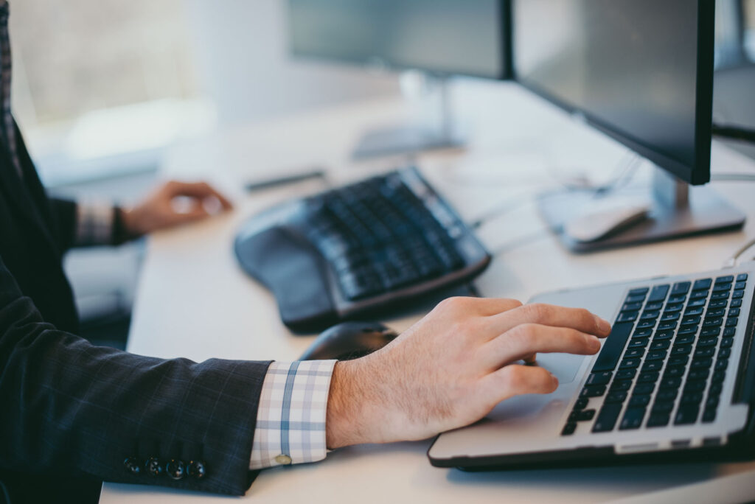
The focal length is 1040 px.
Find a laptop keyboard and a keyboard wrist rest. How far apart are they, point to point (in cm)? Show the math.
Laptop keyboard: at (663, 357), depth ≈ 89.5 cm
Keyboard wrist rest: at (289, 276), depth ≈ 121.2 cm
Difference across the image ≈ 35.5 cm
Depth difference = 121.2 - 89.5 = 31.7 cm
Total distance = sqrt(difference across the image^2 + depth difference^2) = sqrt(35.5^2 + 31.7^2) = 47.6 cm
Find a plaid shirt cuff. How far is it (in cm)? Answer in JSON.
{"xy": [292, 414], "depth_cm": 94.3}
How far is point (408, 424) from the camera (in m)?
0.918
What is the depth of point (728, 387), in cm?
83.7
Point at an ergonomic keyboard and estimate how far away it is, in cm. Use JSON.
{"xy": [357, 249], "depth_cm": 121.4}
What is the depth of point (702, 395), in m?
0.841
